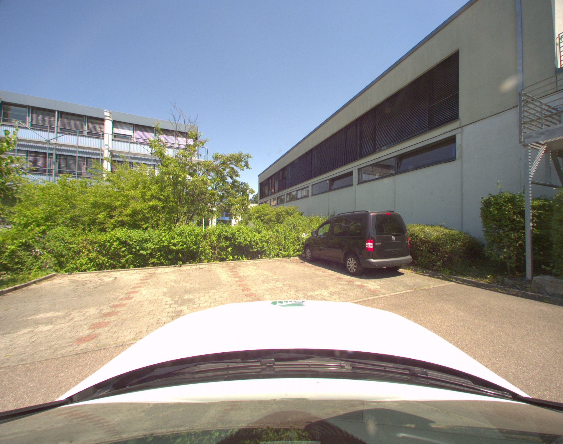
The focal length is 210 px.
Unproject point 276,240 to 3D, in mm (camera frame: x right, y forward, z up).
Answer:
(-390, 9451, -859)

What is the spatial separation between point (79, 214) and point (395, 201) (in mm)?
13023

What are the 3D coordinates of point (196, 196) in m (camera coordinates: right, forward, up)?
(-4.55, 10.82, 1.26)

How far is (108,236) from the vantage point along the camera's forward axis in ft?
23.7

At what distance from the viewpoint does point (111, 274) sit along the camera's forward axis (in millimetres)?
6383

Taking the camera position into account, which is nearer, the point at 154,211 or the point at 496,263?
the point at 496,263

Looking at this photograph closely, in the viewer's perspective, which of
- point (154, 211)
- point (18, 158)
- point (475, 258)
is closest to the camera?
point (18, 158)

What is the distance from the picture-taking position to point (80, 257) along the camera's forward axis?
22.1ft

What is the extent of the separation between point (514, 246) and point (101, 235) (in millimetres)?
12378

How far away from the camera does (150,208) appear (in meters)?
8.16

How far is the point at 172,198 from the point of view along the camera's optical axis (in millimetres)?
9192

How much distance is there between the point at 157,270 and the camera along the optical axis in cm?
703

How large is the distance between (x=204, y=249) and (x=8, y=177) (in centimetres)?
501

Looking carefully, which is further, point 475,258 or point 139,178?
point 139,178

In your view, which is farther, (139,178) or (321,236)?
(139,178)

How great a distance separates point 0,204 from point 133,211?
3.04 metres

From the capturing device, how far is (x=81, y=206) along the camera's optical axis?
793 centimetres

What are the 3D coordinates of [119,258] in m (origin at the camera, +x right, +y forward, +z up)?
(-5.75, 7.29, -1.28)

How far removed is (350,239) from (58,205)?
10567 mm

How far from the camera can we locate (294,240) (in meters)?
9.81

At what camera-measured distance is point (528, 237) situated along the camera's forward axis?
224 inches

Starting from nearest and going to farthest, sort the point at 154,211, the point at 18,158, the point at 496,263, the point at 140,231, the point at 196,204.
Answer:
the point at 18,158 < the point at 496,263 < the point at 140,231 < the point at 154,211 < the point at 196,204

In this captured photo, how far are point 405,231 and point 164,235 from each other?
801cm
